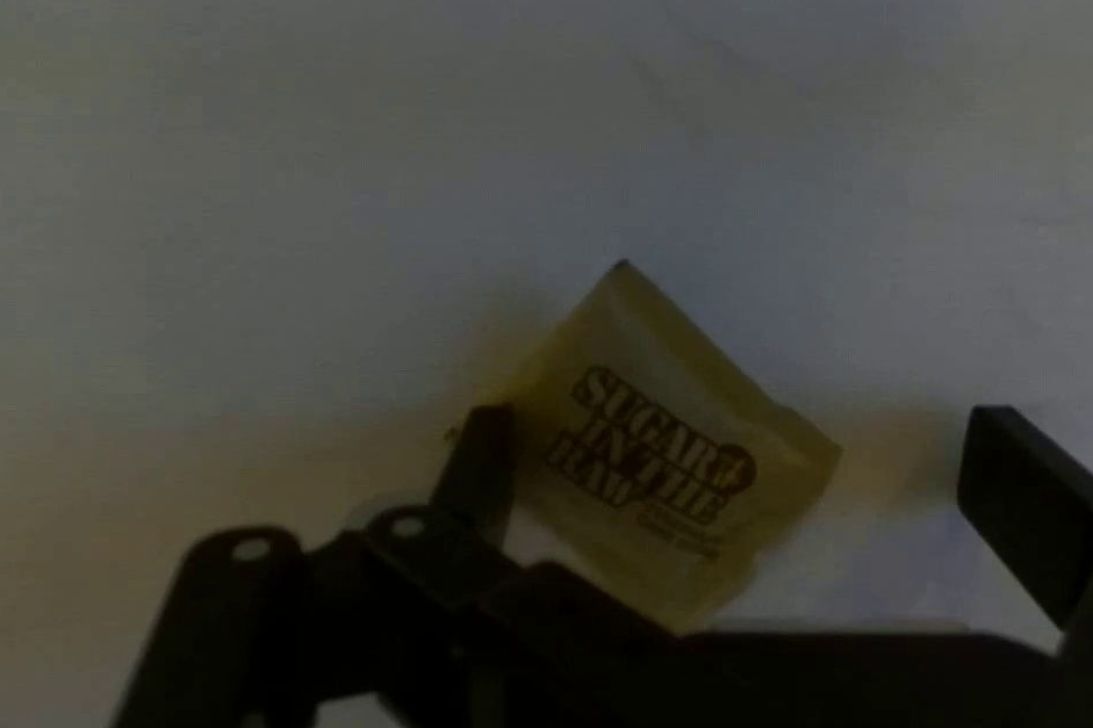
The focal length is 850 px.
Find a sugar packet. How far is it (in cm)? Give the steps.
Position in the image: (662, 451)
Edges: (533, 357), (762, 557)
Apparent size = √((762 - 533)² + (557 - 357)²) = 304 px
True size ≈ 5.5 cm
Distance = focal length × true size / apparent size = 850 × 5.5 / 304 = 15.4 cm
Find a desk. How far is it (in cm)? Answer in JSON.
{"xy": [296, 184], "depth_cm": 14.9}
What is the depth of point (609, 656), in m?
0.083
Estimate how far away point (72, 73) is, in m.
0.144
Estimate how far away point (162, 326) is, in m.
0.154
